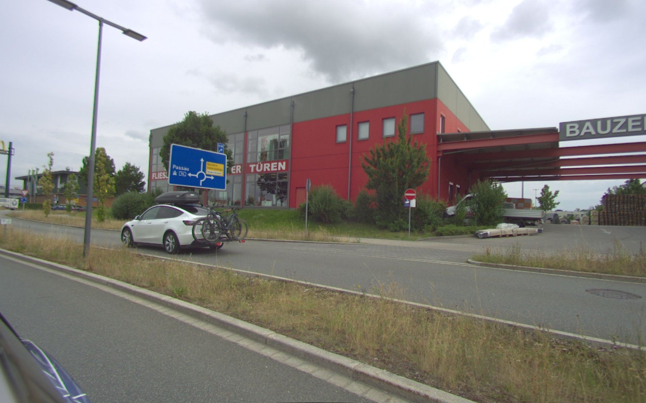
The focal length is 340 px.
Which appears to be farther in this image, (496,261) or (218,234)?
(218,234)

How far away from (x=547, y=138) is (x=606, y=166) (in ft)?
52.0

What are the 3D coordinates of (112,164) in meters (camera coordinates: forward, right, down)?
(44.87, -27.42, -4.74)

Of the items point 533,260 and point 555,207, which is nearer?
point 533,260

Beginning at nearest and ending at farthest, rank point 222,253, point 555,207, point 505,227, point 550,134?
1. point 222,253
2. point 505,227
3. point 550,134
4. point 555,207

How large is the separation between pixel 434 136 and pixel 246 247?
60.8 ft

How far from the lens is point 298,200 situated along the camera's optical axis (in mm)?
31291

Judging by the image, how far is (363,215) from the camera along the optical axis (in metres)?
22.1

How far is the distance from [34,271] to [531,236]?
21299 millimetres

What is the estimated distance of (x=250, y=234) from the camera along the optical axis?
10374 millimetres

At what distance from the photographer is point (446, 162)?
86.1ft

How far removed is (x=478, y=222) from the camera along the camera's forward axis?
20.7 meters

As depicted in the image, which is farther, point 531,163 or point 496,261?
point 531,163

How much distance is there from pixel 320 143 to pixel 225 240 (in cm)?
2155

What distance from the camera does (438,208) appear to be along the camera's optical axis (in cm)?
2050

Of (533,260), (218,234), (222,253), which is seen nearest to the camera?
(533,260)

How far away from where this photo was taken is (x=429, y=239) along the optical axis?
16928 mm

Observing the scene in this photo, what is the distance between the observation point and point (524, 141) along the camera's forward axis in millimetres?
21117

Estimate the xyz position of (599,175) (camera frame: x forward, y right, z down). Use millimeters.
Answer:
(35045, 29384, -2516)

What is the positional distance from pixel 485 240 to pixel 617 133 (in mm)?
9773

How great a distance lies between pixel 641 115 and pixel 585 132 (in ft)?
7.95

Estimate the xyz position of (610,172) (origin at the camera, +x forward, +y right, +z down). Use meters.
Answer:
(30.32, 26.45, -2.50)

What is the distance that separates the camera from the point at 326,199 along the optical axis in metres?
22.1
